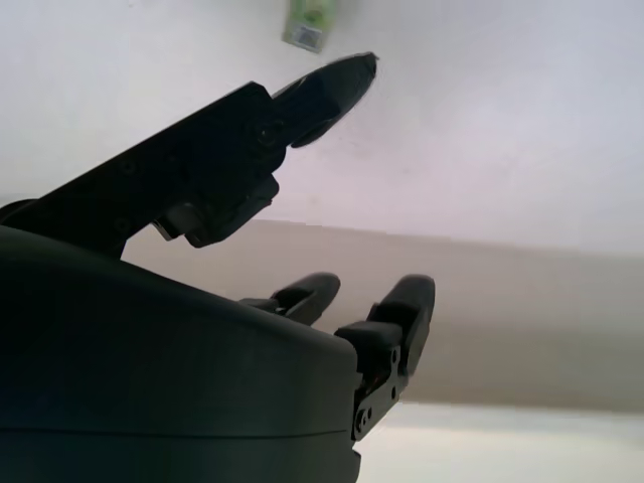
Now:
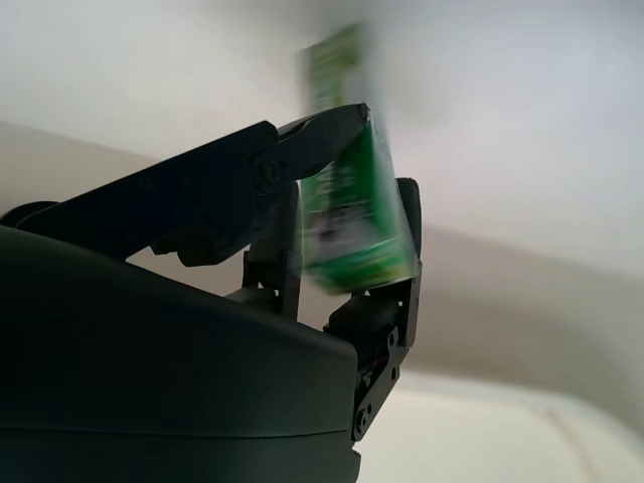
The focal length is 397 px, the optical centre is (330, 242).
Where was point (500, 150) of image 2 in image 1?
[544, 89]
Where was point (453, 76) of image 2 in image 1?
[487, 23]
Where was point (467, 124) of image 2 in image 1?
[508, 68]
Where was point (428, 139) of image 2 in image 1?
[475, 96]
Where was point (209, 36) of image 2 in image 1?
[281, 45]
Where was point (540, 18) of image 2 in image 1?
out of view
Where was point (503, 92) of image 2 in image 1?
[535, 23]
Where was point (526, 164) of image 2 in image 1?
[572, 99]
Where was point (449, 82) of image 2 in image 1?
[485, 29]
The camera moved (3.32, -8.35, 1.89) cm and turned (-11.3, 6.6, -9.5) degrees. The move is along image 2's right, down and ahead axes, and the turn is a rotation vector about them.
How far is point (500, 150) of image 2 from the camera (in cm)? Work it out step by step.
In image 1: (544, 89)
Lens distortion: small
Corrected for the turn = (544, 89) rotated by (11.3, -6.6, 9.5) degrees = (533, 40)
Disparity in y = 40 - 150 = -110 px
Pixels from centre = 40 - 242 = -202 px
Depth = (focal length * move down - pixels from centre * move ahead) / disparity = (397 * (-8.35) - (-202) * 1.89) / (-110) = (-3314.95 - (-381.78)) / (-110) = -2933.17 / (-110) = 26.7 cm
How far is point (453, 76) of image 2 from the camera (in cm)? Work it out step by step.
In image 1: (487, 23)
Lens distortion: small
Corrected for the turn = (487, 23) rotated by (11.3, -6.6, 9.5) degrees = (496, -49)
Disparity in y = -49 - 76 = -125 px
Pixels from centre = -49 - 242 = -291 px
Depth = (focal length * move down - pixels from centre * move ahead) / disparity = (397 * (-8.35) - (-291) * 1.89) / (-125) = (-3314.95 - (-549.99)) / (-125) = -2764.96 / (-125) = 22.1 cm
